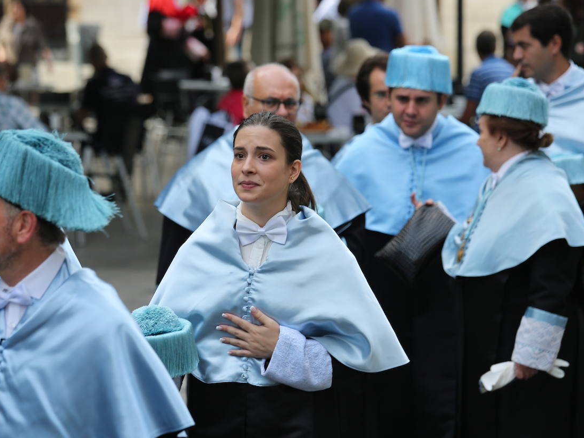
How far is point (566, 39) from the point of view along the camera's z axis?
38.5 feet

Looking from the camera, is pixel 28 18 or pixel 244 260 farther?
pixel 28 18

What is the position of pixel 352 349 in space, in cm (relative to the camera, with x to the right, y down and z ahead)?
(20, 42, 737)

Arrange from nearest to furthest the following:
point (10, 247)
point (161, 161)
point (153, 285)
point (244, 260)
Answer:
point (10, 247), point (244, 260), point (153, 285), point (161, 161)

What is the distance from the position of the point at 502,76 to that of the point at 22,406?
1193 centimetres

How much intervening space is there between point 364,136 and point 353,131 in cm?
930

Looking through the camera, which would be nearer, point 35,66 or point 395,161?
point 395,161

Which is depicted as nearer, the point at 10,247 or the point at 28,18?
the point at 10,247

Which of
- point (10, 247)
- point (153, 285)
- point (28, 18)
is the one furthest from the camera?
point (28, 18)

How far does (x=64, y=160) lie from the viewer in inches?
229

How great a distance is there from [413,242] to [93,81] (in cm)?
1368

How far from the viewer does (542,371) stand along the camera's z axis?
30.8ft

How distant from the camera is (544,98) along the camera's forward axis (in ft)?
31.0

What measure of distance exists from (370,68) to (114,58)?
86.5 feet

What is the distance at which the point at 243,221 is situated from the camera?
24.6 ft

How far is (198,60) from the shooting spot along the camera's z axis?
2871 centimetres

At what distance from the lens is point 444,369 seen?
10741mm

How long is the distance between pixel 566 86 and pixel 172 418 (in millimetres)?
6311

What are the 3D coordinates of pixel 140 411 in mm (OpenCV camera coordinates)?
(-386, 488, 5778)

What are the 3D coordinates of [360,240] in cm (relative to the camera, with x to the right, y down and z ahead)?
(30, 10, 1011)

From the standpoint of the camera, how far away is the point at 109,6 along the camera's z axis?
39.1m

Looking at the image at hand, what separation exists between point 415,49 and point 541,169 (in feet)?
5.87

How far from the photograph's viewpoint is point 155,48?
1118 inches
